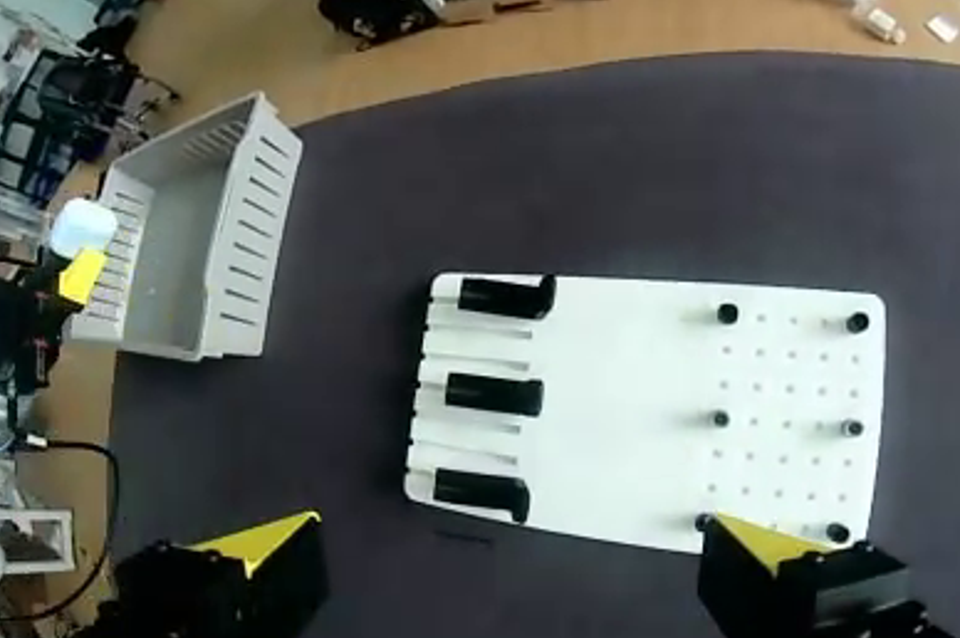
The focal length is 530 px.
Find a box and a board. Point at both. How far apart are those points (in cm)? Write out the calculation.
Box: pixel (216, 238), depth ≈ 35.9 cm
Board: pixel (634, 436), depth ≈ 30.1 cm
Gap across the image ≈ 34.0 cm
Depth gap = 35.9 − 30.1 = 5.8 cm
Straight-line distance = √(gap across the image² + depth gap²) = √(34.0² + 5.8²) = 34.5 cm
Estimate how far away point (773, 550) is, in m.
0.08
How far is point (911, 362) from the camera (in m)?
0.25
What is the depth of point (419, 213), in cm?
39.1
